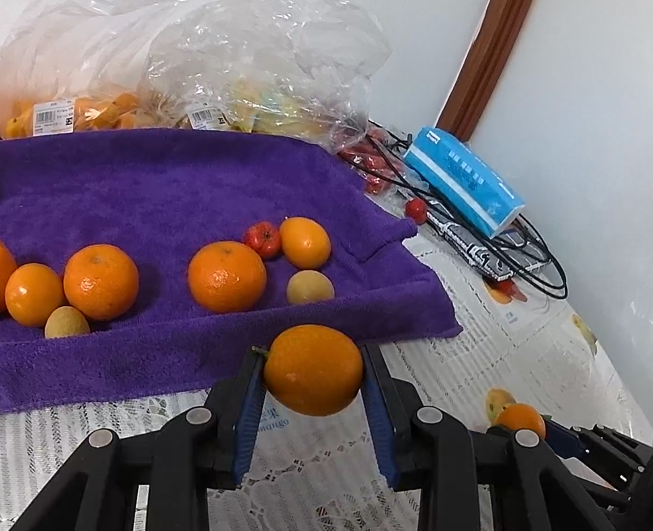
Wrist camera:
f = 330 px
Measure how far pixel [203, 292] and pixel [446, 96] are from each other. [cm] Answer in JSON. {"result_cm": 64.2}
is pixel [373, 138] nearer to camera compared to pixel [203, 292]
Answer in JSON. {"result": false}
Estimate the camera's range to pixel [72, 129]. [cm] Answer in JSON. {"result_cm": 23.4}
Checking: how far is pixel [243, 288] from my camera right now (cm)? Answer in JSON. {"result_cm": 16.6}
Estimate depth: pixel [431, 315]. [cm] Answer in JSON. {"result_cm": 22.2}
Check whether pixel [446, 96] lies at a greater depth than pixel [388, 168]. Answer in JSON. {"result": true}
